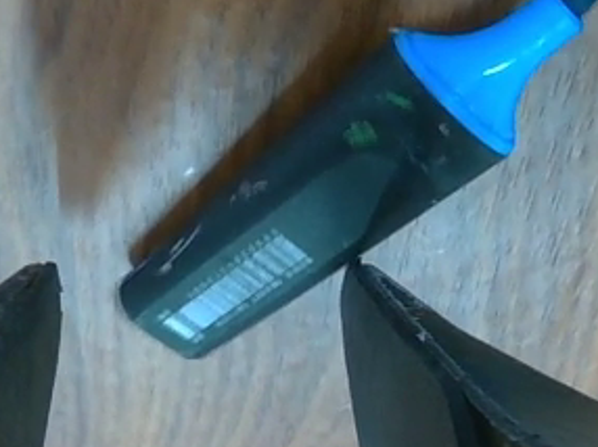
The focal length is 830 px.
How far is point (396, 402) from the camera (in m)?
0.109
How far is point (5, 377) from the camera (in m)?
0.111
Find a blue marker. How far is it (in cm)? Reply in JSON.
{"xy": [421, 120], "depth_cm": 12.2}
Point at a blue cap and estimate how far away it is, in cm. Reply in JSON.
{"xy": [479, 69], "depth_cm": 12.1}
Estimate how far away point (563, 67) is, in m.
0.133
